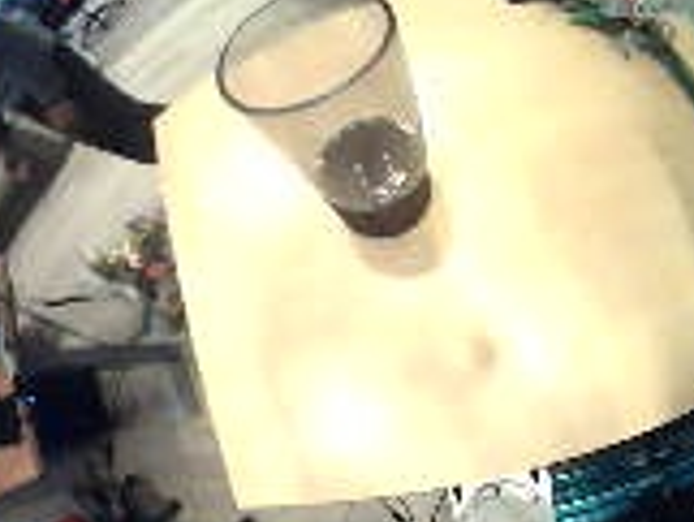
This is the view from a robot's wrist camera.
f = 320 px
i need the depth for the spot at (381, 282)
Approximately 16.0 inches.
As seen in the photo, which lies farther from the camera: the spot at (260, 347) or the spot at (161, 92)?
The spot at (161, 92).
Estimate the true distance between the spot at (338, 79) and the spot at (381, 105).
Approximately 4.9 inches.
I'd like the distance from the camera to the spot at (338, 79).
Approximately 11.8 inches.
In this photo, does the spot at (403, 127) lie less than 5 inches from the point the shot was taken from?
No.
